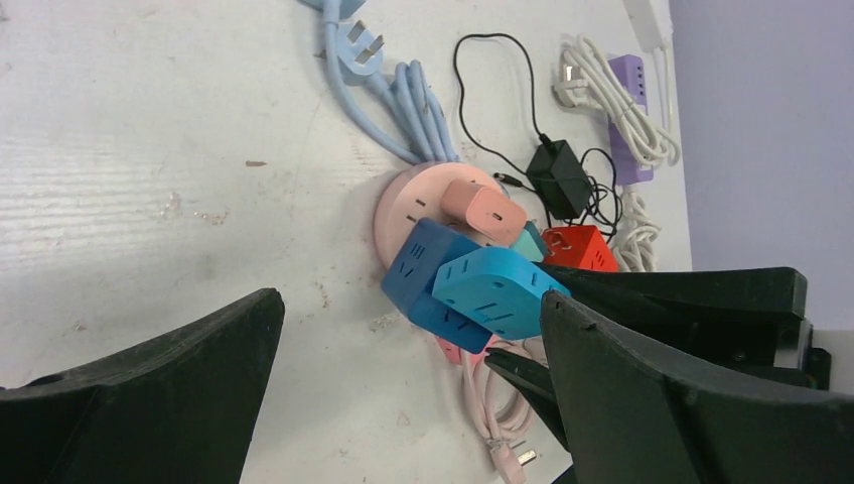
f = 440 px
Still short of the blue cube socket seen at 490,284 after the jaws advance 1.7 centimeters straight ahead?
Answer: yes
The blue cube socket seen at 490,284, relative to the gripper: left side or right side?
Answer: right
